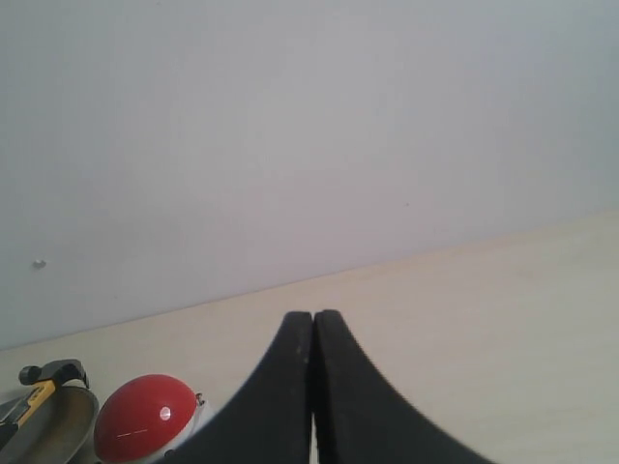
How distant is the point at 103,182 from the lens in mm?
677

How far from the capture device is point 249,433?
67mm

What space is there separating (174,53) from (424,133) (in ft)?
1.150

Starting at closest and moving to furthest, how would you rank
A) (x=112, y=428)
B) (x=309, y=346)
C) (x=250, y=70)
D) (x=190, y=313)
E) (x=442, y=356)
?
(x=309, y=346) → (x=112, y=428) → (x=442, y=356) → (x=250, y=70) → (x=190, y=313)

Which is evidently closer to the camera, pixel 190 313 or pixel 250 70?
pixel 250 70

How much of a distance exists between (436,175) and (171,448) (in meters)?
0.488

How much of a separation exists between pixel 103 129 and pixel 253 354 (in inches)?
14.23

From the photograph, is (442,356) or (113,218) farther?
(113,218)

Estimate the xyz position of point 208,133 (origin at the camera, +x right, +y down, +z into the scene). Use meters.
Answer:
(-0.137, -0.111, 0.656)

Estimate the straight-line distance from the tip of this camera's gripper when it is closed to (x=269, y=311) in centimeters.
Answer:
57.4

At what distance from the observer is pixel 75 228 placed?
2.301ft

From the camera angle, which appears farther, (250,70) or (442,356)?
(250,70)

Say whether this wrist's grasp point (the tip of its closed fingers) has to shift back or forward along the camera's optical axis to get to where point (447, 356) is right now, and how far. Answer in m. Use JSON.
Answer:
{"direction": "forward", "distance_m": 0.378}

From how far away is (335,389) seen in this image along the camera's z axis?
0.268 ft

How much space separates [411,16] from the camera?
1.996 feet

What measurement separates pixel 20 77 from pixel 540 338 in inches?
27.13

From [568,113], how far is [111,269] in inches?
27.48

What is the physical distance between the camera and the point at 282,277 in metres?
0.747

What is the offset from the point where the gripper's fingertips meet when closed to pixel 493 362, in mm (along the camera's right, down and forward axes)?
(181, 112, 354)

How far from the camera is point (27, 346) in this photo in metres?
0.770

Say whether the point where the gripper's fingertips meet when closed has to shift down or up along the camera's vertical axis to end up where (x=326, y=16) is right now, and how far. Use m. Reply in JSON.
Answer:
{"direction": "up", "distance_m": 0.283}

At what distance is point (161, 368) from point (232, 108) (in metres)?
0.351

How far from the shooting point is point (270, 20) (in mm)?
604

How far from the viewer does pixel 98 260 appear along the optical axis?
72.3 cm

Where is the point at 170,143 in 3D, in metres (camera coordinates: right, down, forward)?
(-0.189, -0.098, 0.660)

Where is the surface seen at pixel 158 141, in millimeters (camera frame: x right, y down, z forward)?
(-206, -101, 658)

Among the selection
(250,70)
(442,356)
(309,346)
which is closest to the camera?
(309,346)
